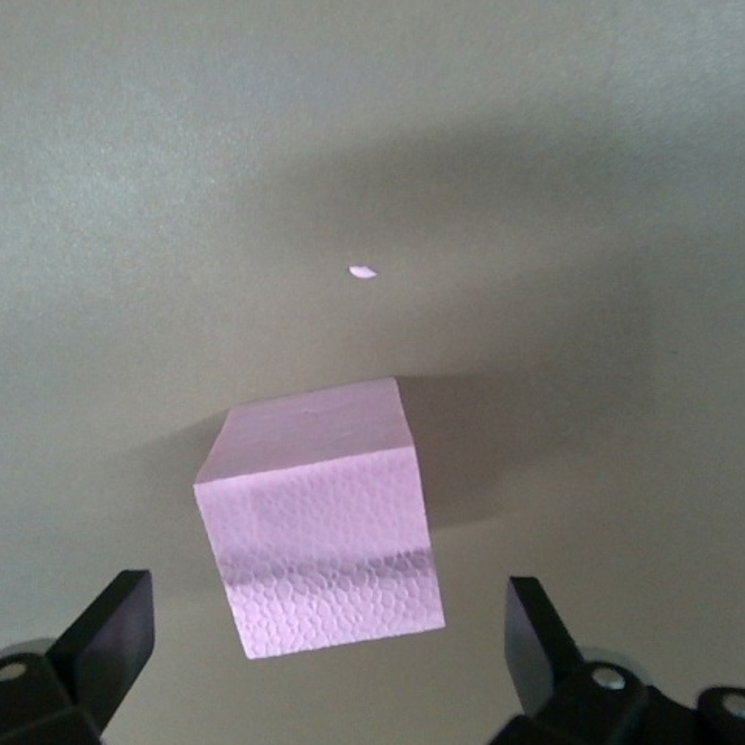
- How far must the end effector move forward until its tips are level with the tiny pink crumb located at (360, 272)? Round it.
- 2 in more.
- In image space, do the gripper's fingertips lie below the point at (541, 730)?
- Nope.
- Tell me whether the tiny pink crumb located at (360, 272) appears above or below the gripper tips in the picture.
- The tiny pink crumb located at (360, 272) appears above the gripper tips in the picture.
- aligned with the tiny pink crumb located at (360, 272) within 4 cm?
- Nope
